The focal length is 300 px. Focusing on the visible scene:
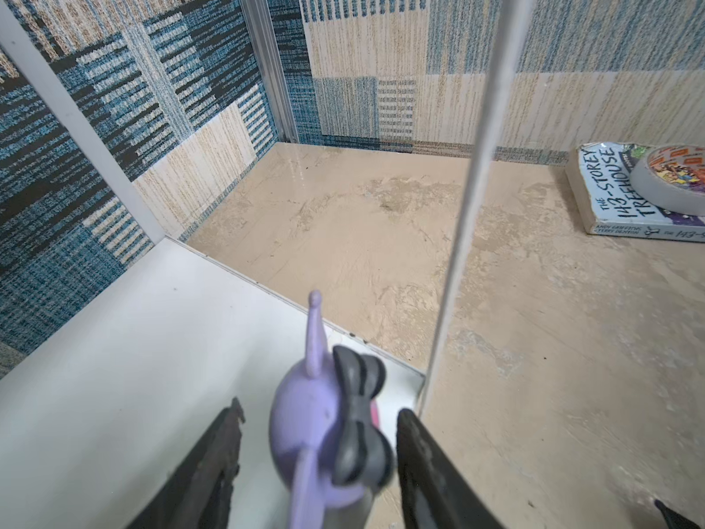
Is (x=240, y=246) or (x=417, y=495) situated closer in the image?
(x=417, y=495)

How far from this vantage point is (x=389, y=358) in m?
0.14

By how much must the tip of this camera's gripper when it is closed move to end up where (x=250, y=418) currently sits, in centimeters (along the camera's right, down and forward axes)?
(-3.3, 1.4, 3.1)

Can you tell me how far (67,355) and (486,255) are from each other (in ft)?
1.30

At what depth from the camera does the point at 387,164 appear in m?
0.52

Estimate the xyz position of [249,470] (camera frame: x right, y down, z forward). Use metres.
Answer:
(-0.041, 0.075, 0.115)

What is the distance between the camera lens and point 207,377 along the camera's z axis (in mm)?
139

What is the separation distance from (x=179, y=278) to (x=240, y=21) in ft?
1.71

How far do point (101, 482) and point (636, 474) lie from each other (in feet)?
1.11

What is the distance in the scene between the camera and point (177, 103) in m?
0.42

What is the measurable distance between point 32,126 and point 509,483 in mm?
549

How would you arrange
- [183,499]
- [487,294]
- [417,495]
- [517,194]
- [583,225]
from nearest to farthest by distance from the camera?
1. [183,499]
2. [417,495]
3. [487,294]
4. [583,225]
5. [517,194]

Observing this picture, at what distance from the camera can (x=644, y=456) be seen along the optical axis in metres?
0.25

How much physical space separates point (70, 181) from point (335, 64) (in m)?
0.45

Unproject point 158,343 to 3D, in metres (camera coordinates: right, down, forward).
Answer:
(-0.107, 0.040, 0.153)

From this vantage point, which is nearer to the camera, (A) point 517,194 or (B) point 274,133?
(A) point 517,194

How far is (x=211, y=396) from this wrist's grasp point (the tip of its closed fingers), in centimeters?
6.7

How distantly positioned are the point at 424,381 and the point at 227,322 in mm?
104

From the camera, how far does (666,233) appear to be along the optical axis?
1.190 ft

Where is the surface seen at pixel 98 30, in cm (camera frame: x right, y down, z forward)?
(-30.2, -26.1, 31.2)

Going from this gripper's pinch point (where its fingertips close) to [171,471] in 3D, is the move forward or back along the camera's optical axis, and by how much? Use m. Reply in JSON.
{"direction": "forward", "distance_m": 0.021}

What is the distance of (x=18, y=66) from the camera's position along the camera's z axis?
120 mm

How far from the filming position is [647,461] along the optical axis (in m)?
0.25

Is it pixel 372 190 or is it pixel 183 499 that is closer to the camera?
pixel 183 499

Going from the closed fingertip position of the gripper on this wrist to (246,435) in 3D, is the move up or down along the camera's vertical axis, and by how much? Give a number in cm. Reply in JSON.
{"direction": "down", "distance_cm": 1.9}

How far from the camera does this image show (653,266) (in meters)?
0.35

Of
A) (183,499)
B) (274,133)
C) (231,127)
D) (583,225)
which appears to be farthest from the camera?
(274,133)
